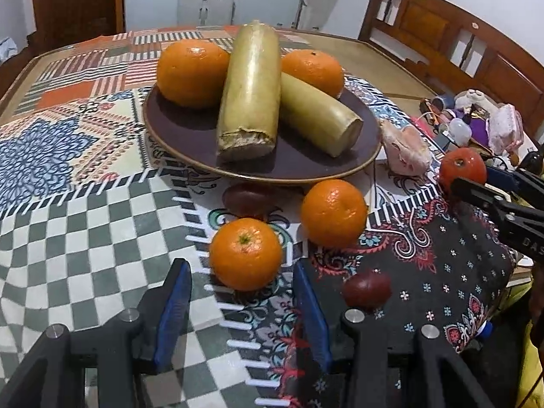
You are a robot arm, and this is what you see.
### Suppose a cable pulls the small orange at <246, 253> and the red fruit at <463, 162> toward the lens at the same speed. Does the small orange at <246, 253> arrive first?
Yes.

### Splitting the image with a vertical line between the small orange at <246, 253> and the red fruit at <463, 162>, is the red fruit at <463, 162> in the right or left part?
Right.

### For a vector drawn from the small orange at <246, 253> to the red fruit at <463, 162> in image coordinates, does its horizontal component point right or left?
Right.

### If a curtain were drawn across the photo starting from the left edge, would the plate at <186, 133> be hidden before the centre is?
Yes.

